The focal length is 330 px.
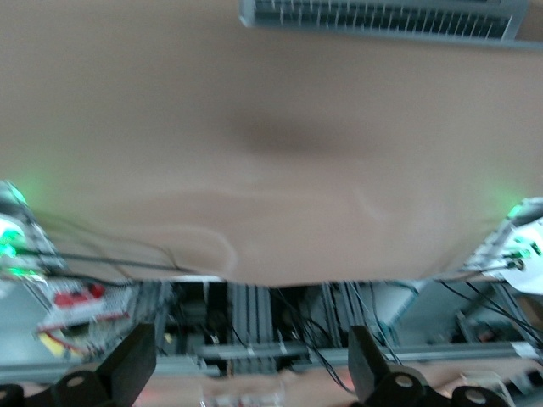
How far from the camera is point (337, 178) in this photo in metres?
0.507

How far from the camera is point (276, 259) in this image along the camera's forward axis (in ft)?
2.114

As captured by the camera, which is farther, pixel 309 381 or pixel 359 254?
pixel 309 381

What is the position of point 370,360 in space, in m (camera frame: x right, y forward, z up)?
(0.035, 0.118, -0.055)

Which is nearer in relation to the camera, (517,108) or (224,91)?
(224,91)

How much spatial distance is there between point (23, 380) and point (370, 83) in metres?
1.359

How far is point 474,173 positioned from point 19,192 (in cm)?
69.9

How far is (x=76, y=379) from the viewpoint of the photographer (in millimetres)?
103

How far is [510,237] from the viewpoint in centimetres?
64.9

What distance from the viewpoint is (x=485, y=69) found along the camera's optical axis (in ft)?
1.309

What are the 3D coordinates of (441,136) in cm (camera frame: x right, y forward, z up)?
(23.9, 46.6, 10.1)

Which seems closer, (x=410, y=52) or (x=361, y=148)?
(x=410, y=52)

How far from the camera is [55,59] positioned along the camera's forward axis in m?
0.352

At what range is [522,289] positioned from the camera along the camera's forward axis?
0.704 m

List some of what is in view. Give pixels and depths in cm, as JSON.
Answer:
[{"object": "laptop", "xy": [382, 18], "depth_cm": 33.7}]

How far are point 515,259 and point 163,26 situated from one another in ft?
2.476

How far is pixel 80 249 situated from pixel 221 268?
255mm

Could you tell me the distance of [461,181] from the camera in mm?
535
